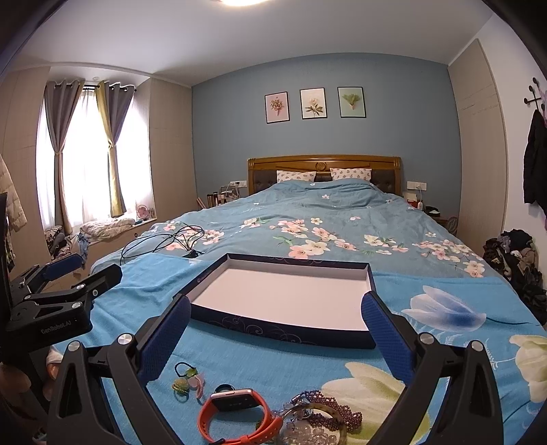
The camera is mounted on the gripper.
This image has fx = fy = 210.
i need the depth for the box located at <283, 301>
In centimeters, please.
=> 32.9 cm.
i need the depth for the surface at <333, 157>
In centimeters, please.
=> 213.6 cm.
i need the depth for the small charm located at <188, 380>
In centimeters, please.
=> 17.7 cm.
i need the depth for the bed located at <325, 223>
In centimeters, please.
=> 101.4 cm.
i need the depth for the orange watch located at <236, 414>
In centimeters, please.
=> 14.5 cm.
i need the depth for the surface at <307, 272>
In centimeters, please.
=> 40.2 cm.
